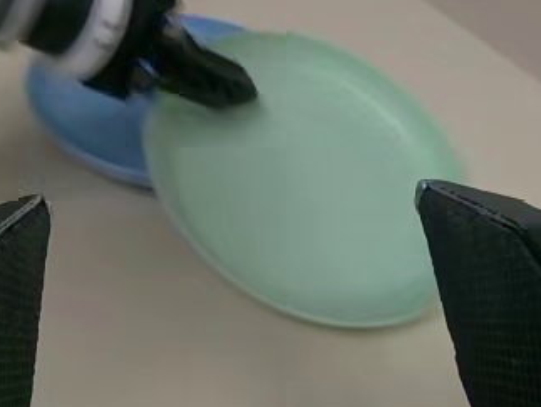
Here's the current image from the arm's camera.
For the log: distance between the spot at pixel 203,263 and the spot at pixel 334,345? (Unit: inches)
Around 3.0in.
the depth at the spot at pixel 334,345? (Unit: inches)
It's about 12.5in away.
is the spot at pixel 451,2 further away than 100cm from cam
no
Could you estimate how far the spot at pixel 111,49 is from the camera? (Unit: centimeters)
Close to 30.8cm.
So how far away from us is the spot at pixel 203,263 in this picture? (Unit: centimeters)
Approximately 33.9cm.
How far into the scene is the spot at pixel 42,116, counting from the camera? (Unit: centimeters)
37.9cm.
